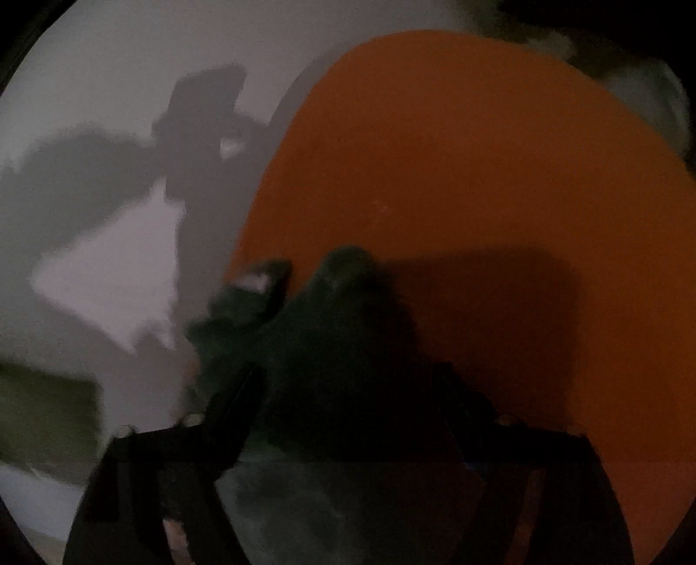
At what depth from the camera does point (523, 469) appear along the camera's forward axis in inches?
1.86

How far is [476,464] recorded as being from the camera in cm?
6.1

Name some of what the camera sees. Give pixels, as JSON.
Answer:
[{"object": "orange mat", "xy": [479, 152]}]
